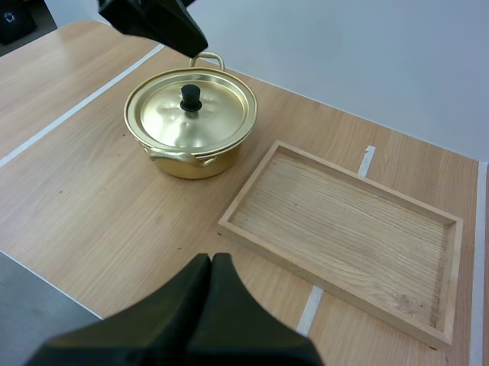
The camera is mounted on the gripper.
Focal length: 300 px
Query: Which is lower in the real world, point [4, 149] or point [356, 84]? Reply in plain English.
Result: Of point [4, 149] and point [356, 84], point [4, 149] is lower.
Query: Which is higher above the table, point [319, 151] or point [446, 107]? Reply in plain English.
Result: The one that's higher is point [446, 107].
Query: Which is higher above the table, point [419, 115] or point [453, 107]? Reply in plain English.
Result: The one that's higher is point [453, 107].
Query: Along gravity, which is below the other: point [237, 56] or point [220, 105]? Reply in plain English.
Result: The one that's lower is point [237, 56].
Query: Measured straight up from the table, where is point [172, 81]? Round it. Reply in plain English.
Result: Point [172, 81] is 7 cm above the table.
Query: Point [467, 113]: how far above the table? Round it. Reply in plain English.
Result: Relative to the table, the height of point [467, 113] is 7 cm.
